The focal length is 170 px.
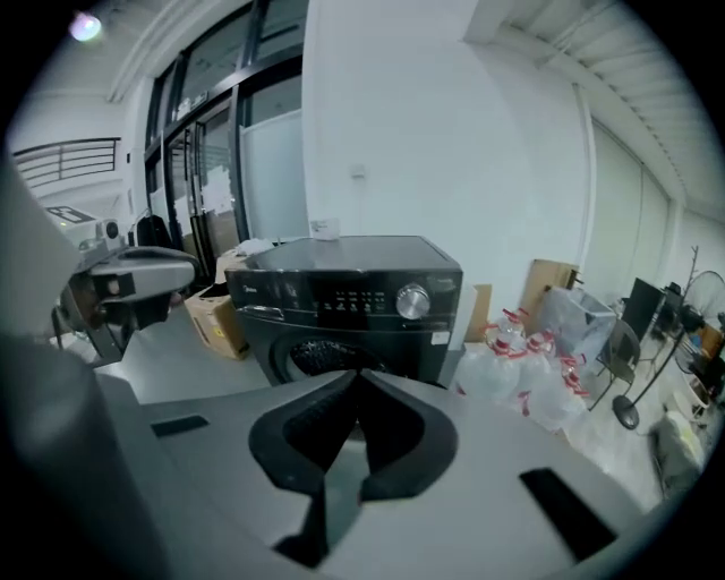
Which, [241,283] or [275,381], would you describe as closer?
[241,283]

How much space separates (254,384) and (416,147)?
190.1 centimetres

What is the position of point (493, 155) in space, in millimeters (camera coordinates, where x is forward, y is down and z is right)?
(802, -886, 875)

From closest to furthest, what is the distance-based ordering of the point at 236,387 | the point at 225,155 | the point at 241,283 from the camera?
the point at 241,283, the point at 236,387, the point at 225,155

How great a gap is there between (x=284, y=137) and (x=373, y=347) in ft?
6.354

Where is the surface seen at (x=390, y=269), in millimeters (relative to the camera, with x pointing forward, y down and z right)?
(325, -36, 53)

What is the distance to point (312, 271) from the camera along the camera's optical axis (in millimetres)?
347

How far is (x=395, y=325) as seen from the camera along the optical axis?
1.183ft

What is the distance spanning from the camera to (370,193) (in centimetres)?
106.9

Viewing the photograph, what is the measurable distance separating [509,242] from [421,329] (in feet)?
4.076

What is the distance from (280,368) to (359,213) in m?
1.046

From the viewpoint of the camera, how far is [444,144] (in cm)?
84.5

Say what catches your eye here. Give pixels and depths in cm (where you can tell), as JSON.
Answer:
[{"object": "silver knob", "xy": [411, 300], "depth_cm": 32.0}, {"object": "round door", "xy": [322, 356]}, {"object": "small white box", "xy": [324, 228], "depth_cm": 68.8}]

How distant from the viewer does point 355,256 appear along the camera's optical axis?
1.417ft

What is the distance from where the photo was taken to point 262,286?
0.383 m

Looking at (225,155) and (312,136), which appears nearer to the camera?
(312,136)

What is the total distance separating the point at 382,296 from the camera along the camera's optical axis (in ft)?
1.111

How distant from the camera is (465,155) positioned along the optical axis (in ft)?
2.788
